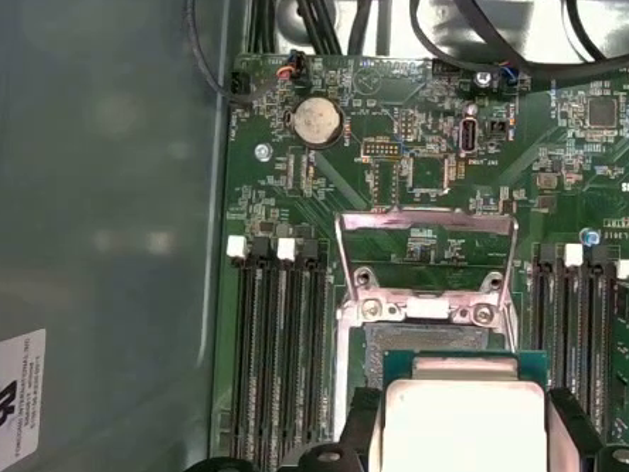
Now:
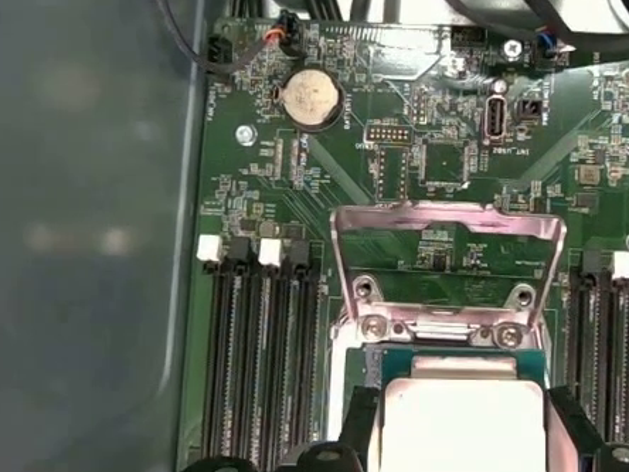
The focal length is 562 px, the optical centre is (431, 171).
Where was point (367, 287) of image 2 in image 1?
[366, 276]
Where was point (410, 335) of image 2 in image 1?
[402, 315]
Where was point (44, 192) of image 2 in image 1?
[119, 205]
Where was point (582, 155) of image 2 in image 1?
[543, 164]
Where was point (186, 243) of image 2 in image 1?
[215, 242]
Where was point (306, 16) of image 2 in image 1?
[311, 51]
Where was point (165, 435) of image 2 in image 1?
[201, 401]
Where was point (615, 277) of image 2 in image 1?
[567, 264]
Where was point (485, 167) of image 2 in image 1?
[462, 176]
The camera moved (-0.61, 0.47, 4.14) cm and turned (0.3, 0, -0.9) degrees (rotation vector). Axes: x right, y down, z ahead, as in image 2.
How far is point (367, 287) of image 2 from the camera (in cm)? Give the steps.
Same point in image 1: (366, 276)
Lens distortion: small
With the camera's turn undone = (366, 276) rotated by (-0.3, 0, 0.9) degrees = (364, 278)
Parallax in y = 278 - 287 = -9 px, too small to triangulate
Estimated depth ≈ 19.8 cm
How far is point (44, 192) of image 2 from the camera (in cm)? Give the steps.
Same point in image 1: (119, 205)
Lens distortion: small
With the camera's turn undone = (119, 205) rotated by (-0.3, 0, 0.9) degrees = (118, 203)
Parallax in x = 118 - 44 = 74 px
Pixels from centre = 118 - 431 = -313 px
Depth = (focal length · move right - pixels from centre · move ahead) / parallax = (562 · (-0.61) - (-313) · 4.14) / 74 = (-342.82 - (-1295.82)) / 74 = 953 / 74 = 12.9 cm
